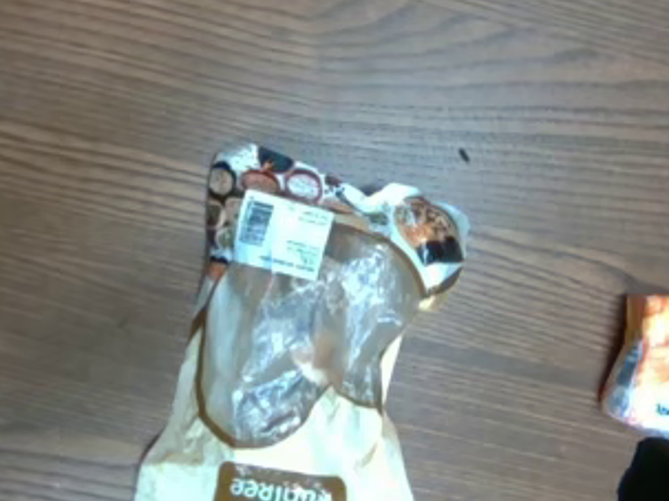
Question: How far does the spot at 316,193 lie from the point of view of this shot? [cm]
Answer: 40.0 centimeters.

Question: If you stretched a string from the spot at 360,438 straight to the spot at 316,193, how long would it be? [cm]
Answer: 13.4 centimeters.

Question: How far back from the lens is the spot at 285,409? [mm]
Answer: 378 millimeters.

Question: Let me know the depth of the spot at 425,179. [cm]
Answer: 42.0 centimeters.

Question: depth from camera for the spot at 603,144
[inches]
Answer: 17.3 inches.

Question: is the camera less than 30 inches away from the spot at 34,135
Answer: Yep.

